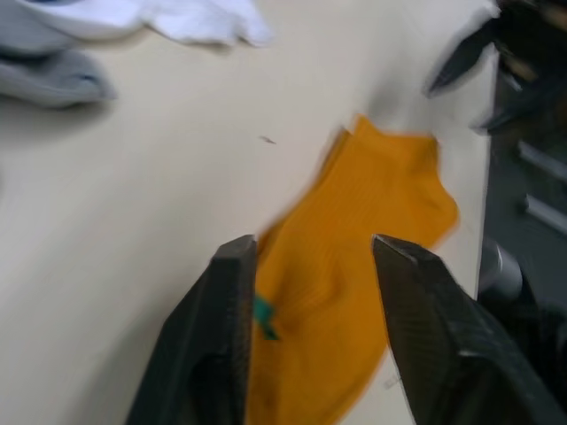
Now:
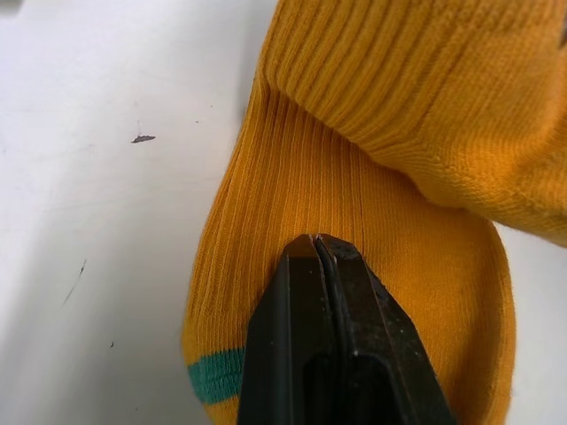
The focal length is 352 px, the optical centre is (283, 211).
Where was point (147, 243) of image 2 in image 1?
[262, 186]
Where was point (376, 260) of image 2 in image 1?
[364, 237]
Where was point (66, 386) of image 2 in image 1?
[213, 227]
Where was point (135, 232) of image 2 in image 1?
[258, 179]
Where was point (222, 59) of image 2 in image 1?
[318, 120]
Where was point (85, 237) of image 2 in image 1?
[235, 172]
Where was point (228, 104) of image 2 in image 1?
[315, 142]
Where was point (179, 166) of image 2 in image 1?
[285, 160]
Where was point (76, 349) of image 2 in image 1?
[221, 214]
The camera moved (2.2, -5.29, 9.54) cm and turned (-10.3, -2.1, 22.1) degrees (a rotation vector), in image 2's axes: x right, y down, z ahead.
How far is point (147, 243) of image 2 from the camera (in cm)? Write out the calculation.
Match in image 1: (262, 186)
Lens distortion: small
With the camera's turn undone = (262, 186) rotated by (10.3, 2.1, -22.1) degrees = (254, 130)
Parallax in y = 130 - 243 = -113 px
Pixels from centre = 130 - 211 = -81 px
Depth = (focal length * move down - pixels from centre * move ahead) / parallax = (352 * (-5.29) - (-81) * 9.54) / (-113) = (-1862.08 - (-772.74)) / (-113) = -1089.34 / (-113) = 9.6 cm
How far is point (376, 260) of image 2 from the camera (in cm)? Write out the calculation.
Match in image 1: (364, 237)
Lens distortion: small
With the camera's turn undone = (364, 237) rotated by (10.3, 2.1, -22.1) degrees = (370, 139)
Parallax in y = 139 - 260 = -121 px
Pixels from centre = 139 - 211 = -72 px
Depth = (focal length * move down - pixels from centre * move ahead) / parallax = (352 * (-5.29) - (-72) * 9.54) / (-121) = (-1862.08 - (-686.88)) / (-121) = -1175.2 / (-121) = 9.7 cm
